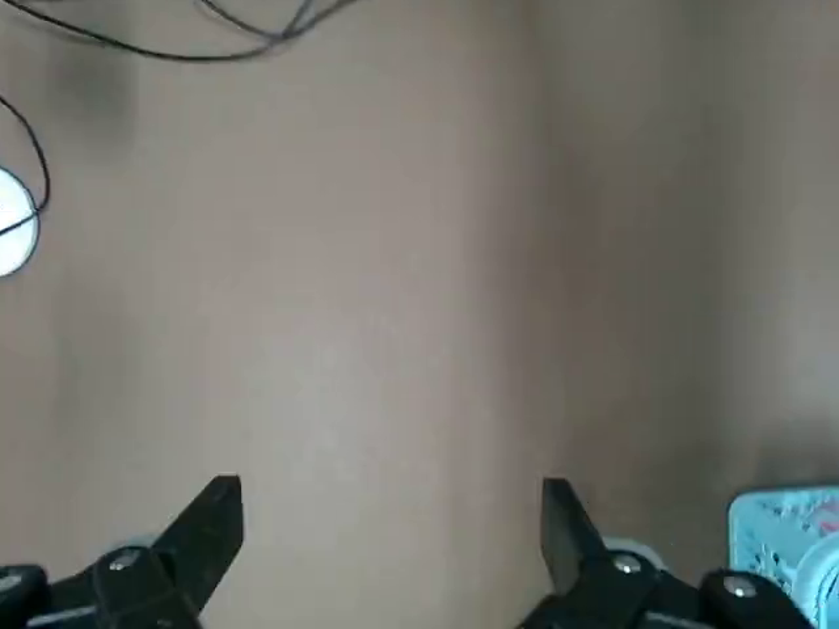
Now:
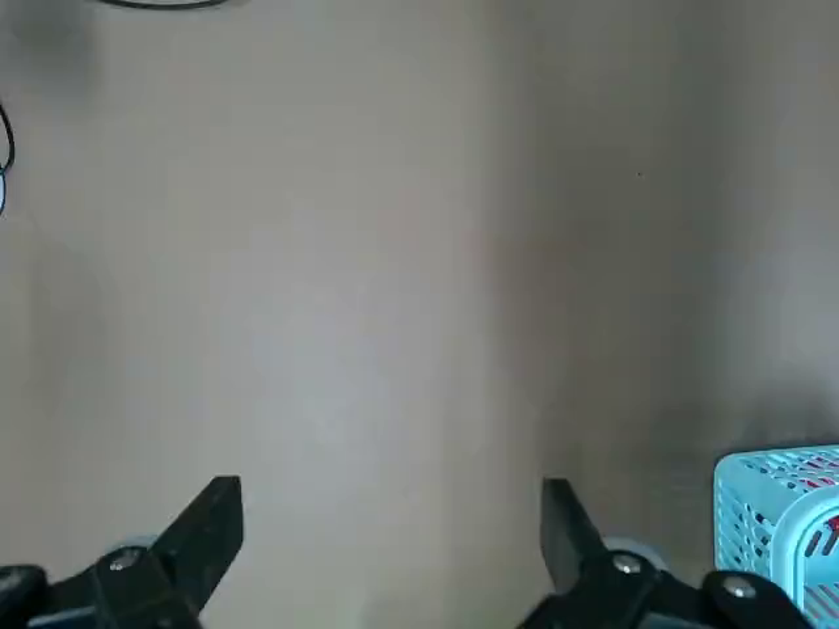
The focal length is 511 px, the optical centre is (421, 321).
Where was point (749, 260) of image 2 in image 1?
[758, 302]
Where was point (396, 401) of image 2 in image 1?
[414, 438]
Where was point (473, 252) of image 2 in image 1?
[491, 292]
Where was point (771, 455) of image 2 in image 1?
[785, 495]
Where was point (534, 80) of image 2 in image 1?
[550, 130]
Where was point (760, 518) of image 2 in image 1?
[777, 558]
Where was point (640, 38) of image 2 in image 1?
[651, 92]
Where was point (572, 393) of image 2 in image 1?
[586, 431]
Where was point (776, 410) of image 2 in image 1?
[788, 450]
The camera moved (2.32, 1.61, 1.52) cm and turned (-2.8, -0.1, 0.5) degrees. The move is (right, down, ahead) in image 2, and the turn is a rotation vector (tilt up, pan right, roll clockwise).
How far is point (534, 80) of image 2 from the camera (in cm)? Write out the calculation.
Match in image 1: (550, 130)
Lens distortion: small
Without the rotation = (550, 130) rotated by (2.8, 0.1, -0.5) degrees = (552, 100)
Parallax in y = 100 - 80 = 20 px
Pixels from centre = 100 - 321 = -221 px
Depth = (focal length * move down - pixels from centre * move ahead) / parallax = (511 * 1.61 - (-221) * 1.52) / 20 = (822.71 - (-335.92)) / 20 = 1158.63 / 20 = 57.9 cm
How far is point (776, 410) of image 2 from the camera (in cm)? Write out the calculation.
Match in image 1: (788, 450)
Lens distortion: small
Without the rotation = (788, 450) rotated by (2.8, 0.1, -0.5) degrees = (786, 421)
Parallax in y = 421 - 410 = 11 px
Pixels from centre = 421 - 321 = 100 px
Depth = (focal length * move down - pixels from centre * move ahead) / parallax = (511 * 1.61 - 100 * 1.52) / 11 = (822.71 - 152) / 11 = 670.71 / 11 = 61.0 cm
